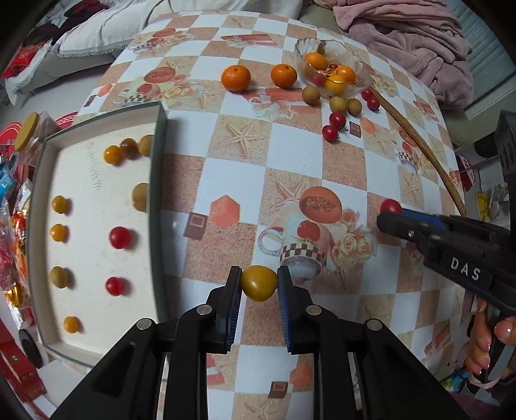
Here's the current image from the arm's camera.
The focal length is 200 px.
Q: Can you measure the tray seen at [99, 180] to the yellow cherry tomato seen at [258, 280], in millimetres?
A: Around 219 millimetres, point to point.
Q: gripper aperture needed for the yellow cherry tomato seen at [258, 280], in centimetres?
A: I'd estimate 2.1 centimetres.
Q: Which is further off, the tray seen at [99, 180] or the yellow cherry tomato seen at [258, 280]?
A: The tray, it's more distant.
